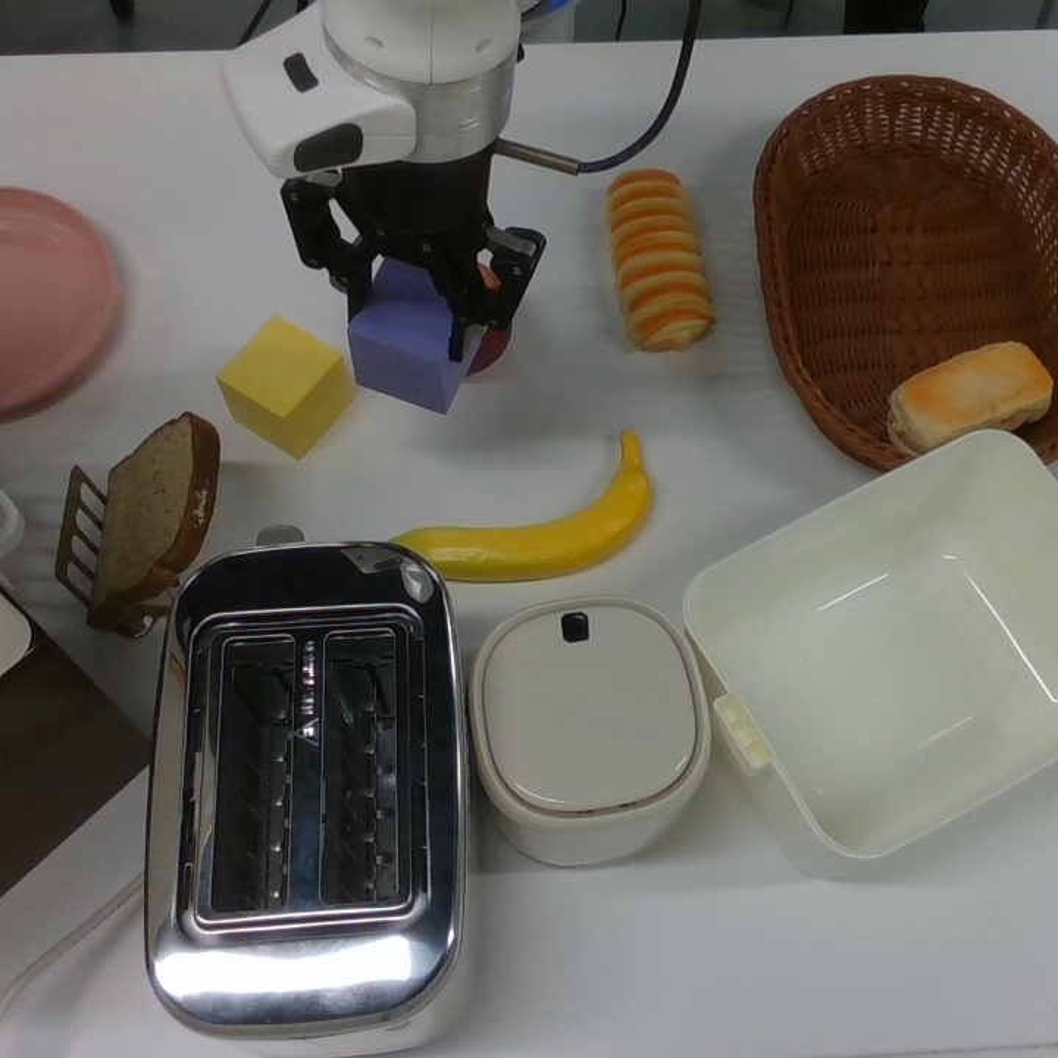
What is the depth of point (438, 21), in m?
0.54
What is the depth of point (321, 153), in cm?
57.6
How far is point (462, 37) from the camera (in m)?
0.55
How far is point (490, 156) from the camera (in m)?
0.64
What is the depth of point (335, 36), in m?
0.56
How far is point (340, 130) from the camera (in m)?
0.57
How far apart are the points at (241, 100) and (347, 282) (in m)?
0.17
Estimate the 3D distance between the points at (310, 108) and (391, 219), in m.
0.09
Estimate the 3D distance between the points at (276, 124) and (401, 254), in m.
0.14
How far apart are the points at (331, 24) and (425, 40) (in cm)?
5.1
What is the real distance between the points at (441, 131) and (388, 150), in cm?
2.5
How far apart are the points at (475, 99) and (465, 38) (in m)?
0.03
